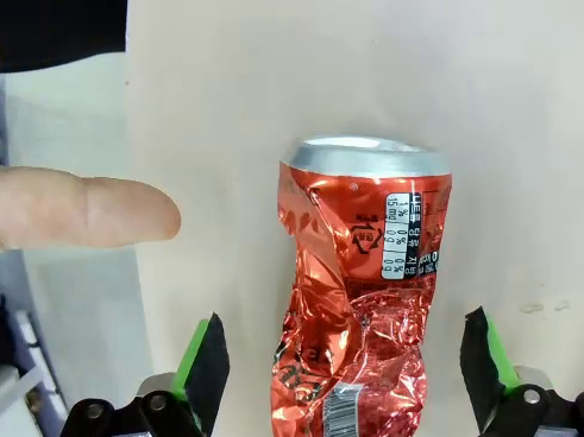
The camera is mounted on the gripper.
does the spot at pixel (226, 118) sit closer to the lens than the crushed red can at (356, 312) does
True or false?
False
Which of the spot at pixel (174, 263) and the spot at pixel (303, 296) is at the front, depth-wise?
The spot at pixel (303, 296)
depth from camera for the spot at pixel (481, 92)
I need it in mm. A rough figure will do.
135 millimetres
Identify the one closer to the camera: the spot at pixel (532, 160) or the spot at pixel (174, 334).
The spot at pixel (532, 160)
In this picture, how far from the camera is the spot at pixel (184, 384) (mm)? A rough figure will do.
104 millimetres
